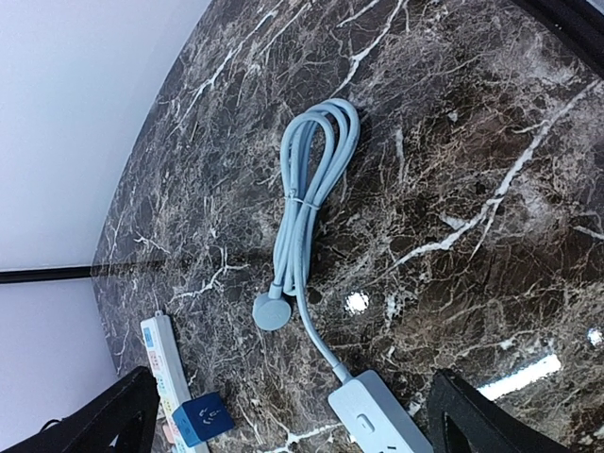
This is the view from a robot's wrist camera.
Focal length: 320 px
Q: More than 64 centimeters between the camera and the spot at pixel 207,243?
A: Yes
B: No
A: B
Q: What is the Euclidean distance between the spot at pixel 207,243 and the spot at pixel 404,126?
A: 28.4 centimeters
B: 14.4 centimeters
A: A
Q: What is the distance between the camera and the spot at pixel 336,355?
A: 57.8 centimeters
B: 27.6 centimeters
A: B
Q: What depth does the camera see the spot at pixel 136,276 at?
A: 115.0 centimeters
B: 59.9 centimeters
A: B
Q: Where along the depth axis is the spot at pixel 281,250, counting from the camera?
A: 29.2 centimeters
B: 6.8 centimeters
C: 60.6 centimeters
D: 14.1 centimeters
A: A
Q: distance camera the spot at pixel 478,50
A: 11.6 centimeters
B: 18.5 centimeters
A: B
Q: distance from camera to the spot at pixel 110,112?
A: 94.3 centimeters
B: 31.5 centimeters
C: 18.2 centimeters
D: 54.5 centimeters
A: D
